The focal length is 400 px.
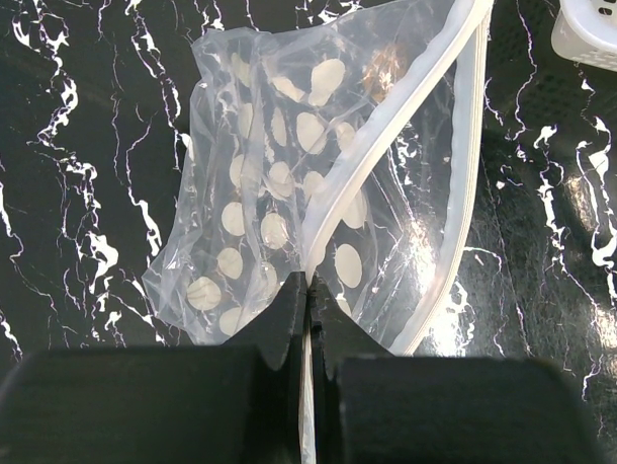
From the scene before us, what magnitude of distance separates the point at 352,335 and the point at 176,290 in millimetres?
302

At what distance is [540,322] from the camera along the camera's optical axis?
0.327m

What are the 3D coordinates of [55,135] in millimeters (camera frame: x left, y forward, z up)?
(240, 374, 91)

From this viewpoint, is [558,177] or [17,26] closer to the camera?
[558,177]

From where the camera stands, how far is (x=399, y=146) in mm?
333

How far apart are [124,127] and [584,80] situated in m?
0.397

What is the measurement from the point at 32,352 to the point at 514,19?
533 millimetres

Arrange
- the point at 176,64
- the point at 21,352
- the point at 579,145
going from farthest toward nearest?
the point at 21,352
the point at 176,64
the point at 579,145

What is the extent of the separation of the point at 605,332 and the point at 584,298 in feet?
0.111

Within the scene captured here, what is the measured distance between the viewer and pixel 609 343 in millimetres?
321

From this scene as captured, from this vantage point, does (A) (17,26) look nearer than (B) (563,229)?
No

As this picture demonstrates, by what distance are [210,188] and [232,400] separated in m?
0.329

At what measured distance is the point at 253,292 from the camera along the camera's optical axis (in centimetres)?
32.4

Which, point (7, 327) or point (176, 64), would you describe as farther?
point (7, 327)

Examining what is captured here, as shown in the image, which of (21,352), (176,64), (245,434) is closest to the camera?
(245,434)

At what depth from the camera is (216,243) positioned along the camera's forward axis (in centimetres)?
34.4

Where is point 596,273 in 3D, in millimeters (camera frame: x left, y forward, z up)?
(-239, 319, -34)

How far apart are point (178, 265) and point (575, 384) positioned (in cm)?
36.0

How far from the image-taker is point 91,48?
1.197 ft

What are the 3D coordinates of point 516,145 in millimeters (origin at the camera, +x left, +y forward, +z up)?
(-172, 323, 72)

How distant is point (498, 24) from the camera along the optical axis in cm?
31.9

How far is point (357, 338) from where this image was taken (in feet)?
0.296

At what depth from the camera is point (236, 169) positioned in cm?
33.2
